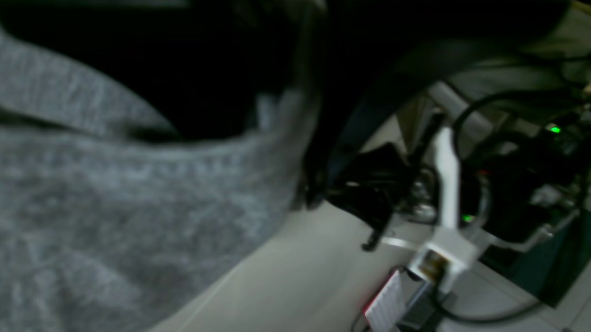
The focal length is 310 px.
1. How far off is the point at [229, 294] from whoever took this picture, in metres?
It's 0.377 metres away.
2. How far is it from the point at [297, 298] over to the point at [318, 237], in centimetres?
Around 11.9 centimetres, point to point.
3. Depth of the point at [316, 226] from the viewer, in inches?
Maybe 17.1 inches.
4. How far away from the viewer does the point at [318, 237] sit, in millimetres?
About 450 millimetres.
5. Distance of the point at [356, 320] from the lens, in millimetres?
I'd say 713 millimetres.
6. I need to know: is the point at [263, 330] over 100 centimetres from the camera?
No
